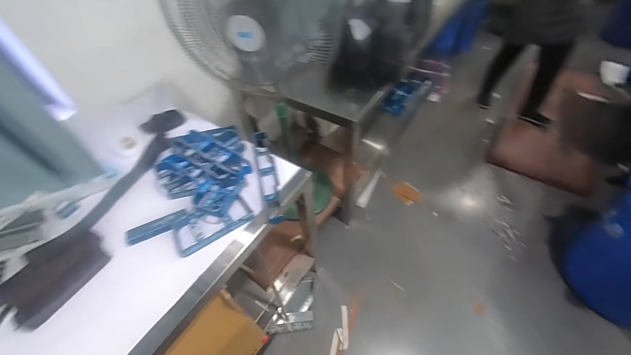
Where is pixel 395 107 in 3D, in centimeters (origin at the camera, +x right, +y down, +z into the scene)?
(56.6, -49.4, 193.7)

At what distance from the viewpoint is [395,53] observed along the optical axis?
1098mm

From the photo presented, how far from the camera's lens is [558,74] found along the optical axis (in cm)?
154.9

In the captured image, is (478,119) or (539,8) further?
(478,119)

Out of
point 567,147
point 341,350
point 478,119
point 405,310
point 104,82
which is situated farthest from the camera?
point 478,119

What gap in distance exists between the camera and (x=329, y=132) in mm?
1781

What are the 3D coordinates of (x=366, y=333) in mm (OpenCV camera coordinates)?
(249, 759, 1336)

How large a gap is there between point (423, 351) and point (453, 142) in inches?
51.69

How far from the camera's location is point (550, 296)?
1.340 meters

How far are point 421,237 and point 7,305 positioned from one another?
1703 mm

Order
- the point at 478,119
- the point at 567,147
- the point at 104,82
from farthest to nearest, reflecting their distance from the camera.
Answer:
the point at 478,119 → the point at 567,147 → the point at 104,82

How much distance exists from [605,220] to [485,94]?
1305mm

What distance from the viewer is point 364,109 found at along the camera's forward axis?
117.5 centimetres

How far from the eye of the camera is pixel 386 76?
3.737 feet

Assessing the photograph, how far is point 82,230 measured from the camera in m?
0.787

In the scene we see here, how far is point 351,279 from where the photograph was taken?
4.827 feet

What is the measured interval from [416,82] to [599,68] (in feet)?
3.404

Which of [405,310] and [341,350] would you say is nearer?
[341,350]

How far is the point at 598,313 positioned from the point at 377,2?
173.7 cm

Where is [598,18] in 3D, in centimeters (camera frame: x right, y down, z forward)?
(127.4, -71.4, 123.4)

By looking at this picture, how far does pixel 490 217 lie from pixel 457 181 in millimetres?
324

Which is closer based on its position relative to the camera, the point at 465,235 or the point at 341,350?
the point at 341,350

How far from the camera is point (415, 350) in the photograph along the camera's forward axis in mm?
1327
